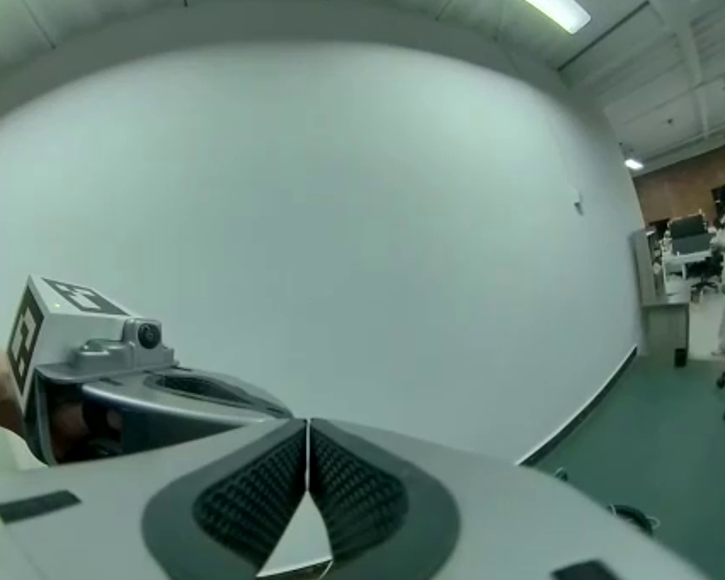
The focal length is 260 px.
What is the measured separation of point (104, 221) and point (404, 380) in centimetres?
110.2

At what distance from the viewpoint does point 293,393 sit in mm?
703

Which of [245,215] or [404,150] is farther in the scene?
[404,150]

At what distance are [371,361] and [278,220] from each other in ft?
1.724

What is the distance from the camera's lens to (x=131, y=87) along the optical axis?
564 millimetres

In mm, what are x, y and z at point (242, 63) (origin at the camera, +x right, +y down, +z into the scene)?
(-412, -885, 725)

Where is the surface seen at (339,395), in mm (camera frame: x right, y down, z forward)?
(-63, 324, 751)

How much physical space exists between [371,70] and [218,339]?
1214 millimetres

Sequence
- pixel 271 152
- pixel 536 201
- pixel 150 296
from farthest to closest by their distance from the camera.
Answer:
pixel 536 201 → pixel 271 152 → pixel 150 296

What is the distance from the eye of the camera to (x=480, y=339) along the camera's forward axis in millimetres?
966

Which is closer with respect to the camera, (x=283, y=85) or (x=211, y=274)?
(x=211, y=274)

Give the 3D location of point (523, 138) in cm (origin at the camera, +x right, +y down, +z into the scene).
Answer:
(91.1, -81.3, 123.5)

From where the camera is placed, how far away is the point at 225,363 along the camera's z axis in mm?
641

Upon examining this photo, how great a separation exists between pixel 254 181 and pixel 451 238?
0.718 metres

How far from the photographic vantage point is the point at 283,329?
71.0 centimetres

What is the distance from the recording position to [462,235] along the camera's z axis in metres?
0.972

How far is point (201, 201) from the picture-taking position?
650mm

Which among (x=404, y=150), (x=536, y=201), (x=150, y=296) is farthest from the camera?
(x=536, y=201)

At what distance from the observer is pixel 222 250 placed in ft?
2.176

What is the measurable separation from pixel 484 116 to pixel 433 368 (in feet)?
3.973

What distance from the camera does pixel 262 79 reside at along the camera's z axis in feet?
2.458

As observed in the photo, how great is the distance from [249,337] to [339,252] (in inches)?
14.76

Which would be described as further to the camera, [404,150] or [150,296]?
[404,150]
